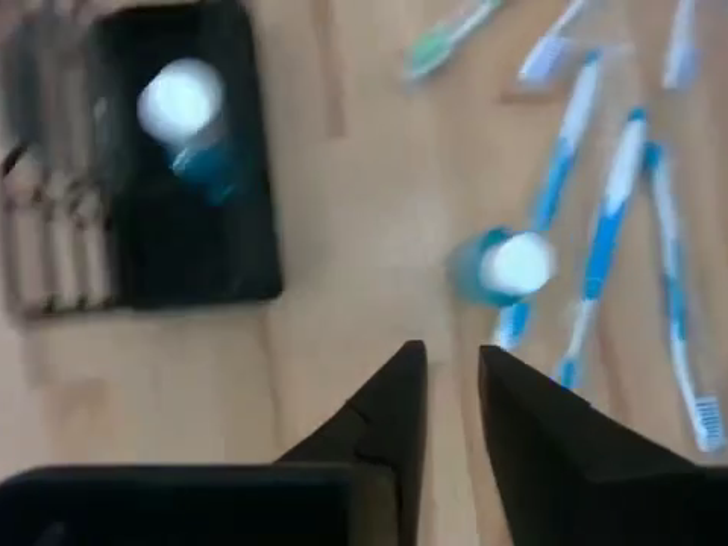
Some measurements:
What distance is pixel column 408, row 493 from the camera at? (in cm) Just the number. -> 7.0
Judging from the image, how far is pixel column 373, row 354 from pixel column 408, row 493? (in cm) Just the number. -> 20.4
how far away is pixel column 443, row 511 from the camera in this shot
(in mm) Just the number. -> 272
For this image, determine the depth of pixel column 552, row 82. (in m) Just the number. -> 0.276
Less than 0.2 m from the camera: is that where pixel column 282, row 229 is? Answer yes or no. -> No.
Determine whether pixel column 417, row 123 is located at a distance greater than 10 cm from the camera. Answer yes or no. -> Yes.
